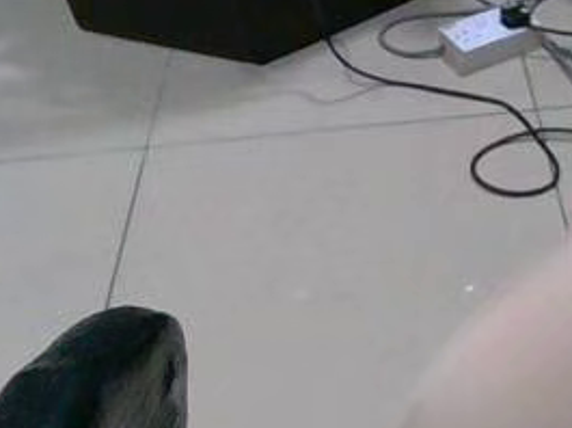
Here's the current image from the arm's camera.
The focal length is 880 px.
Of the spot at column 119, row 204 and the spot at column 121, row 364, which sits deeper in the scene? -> the spot at column 119, row 204
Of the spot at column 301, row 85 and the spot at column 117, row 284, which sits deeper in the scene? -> the spot at column 301, row 85
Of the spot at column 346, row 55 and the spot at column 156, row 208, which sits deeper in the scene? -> the spot at column 346, row 55
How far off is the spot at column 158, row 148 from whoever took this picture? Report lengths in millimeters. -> 1228 millimeters
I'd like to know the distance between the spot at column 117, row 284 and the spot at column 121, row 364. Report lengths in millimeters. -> 997 millimeters
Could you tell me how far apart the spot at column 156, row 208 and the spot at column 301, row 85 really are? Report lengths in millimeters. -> 290 millimeters
